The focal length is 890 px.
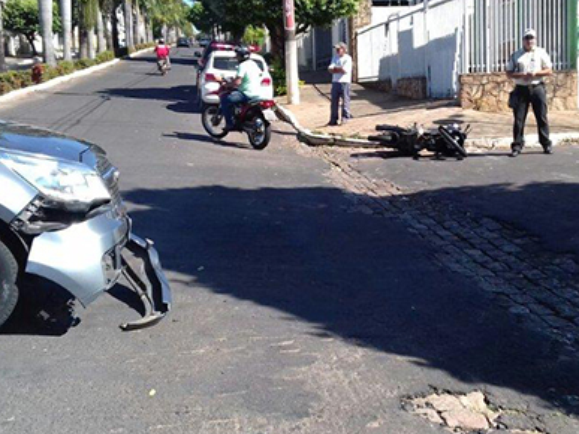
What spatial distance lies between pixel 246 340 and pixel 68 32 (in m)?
35.8

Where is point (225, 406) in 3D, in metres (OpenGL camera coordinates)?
(-0.30, -0.90, -4.35)

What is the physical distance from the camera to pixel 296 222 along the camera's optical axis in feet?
28.5

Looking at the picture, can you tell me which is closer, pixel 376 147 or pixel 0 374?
pixel 0 374

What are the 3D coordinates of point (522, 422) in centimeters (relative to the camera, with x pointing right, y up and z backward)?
(109, -96, -418)

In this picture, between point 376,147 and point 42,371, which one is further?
point 376,147

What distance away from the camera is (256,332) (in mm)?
5395

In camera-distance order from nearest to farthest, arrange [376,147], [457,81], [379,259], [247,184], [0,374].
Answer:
[0,374]
[379,259]
[247,184]
[376,147]
[457,81]

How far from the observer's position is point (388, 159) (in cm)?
1338

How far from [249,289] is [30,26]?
2947 inches

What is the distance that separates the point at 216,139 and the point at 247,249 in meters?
8.74

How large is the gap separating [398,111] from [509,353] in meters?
13.6

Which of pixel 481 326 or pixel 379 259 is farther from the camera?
pixel 379 259

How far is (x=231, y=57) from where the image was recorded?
70.8ft

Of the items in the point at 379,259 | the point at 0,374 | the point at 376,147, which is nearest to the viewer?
the point at 0,374

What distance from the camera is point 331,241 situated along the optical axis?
25.8 ft

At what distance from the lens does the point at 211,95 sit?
1726cm

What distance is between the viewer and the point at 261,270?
6819mm

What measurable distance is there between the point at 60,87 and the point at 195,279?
25.3m

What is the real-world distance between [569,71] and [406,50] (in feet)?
18.1

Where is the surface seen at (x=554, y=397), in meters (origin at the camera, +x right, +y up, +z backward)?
(1.34, -0.91, -4.48)

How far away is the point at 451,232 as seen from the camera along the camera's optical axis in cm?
836

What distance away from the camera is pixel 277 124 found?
19424 mm
